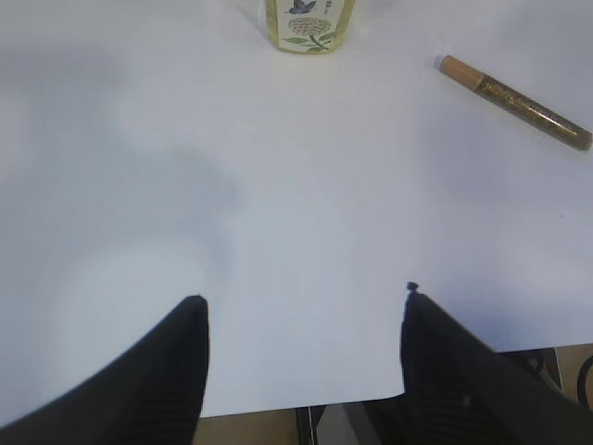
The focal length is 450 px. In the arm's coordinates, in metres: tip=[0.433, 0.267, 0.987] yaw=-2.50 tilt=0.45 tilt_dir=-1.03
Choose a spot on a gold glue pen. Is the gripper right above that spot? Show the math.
Gold glue pen: pixel (486, 87)
Going straight down, the gripper lands at: (287, 272)
Error right in the picture ~ 0.150 m
Error up in the picture ~ 0.142 m
Picture right, in the arm's axes = (cos(yaw), sin(yaw)) = (cos(-2.50), sin(-2.50)) = (-0.801, -0.598)
Picture up, in the arm's axes = (-sin(yaw), cos(yaw)) = (0.598, -0.801)
Move = error right * picture right + error up * picture up = 0.150 * (-0.801, -0.598) + 0.142 * (0.598, -0.801) = (-0.035, -0.203) m
Target = tip + move = (0.433, 0.267) + (-0.035, -0.203) = (0.398, 0.064) m
Distance to move = sqrt((-0.035)**2 + (-0.203)**2) = 0.206 m
Lined up (within 0.02 m)? 0.206 >= 0.02, so no
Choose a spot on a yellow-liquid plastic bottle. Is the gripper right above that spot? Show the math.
Yellow-liquid plastic bottle: pixel (303, 27)
Going straight down, the gripper lands at: (287, 272)
Error right in the picture ~ 0.008 m
Error up in the picture ~ 0.168 m
Picture right, in the arm's axes = (cos(yaw), sin(yaw)) = (cos(-2.50), sin(-2.50)) = (-0.801, -0.598)
Picture up, in the arm's axes = (-sin(yaw), cos(yaw)) = (0.598, -0.801)
Move = error right * picture right + error up * picture up = 0.008 * (-0.801, -0.598) + 0.168 * (0.598, -0.801) = (0.094, -0.139) m
Target = tip + move = (0.433, 0.267) + (0.094, -0.139) = (0.527, 0.128) m
Distance to move = sqrt(0.094**2 + (-0.139)**2) = 0.168 m
Lined up (within 0.02 m)? 0.168 >= 0.02, so no
